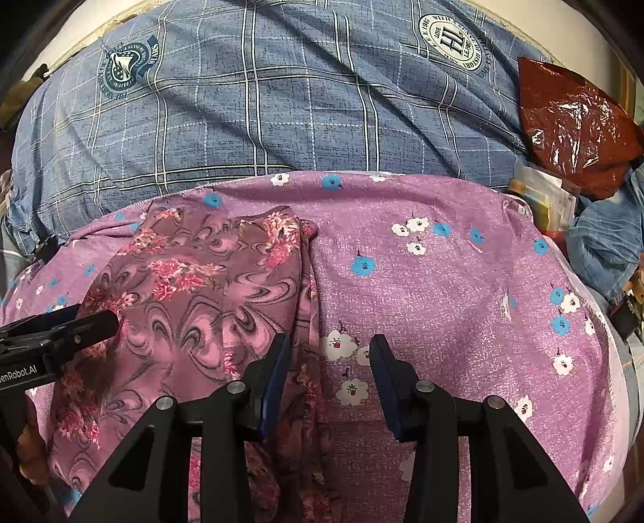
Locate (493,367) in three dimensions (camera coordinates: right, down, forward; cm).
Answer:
(9.7, 5.4, 11.3)

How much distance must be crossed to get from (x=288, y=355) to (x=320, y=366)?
0.050 m

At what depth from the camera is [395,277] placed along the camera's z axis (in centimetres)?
21.5

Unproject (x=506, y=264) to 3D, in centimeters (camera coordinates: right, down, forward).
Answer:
(17.7, -1.1, 19.6)

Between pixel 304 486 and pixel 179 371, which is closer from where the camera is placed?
pixel 304 486

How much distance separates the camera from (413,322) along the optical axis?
0.177 meters

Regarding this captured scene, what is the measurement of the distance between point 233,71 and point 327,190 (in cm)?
22.0

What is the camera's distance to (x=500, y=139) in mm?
298

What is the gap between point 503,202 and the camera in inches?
11.04

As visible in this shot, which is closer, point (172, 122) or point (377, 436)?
point (377, 436)

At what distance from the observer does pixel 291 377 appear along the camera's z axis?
12.6 centimetres

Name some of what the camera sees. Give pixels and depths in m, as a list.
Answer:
- purple cloth [442,281]: 0.198 m

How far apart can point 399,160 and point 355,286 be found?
206 mm

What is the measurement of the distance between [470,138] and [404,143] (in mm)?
126

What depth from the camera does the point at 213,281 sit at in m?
0.153

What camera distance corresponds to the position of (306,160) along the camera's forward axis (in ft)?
0.960

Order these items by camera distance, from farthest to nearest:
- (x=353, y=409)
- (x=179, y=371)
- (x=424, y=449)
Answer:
(x=353, y=409)
(x=179, y=371)
(x=424, y=449)

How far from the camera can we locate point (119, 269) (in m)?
0.158
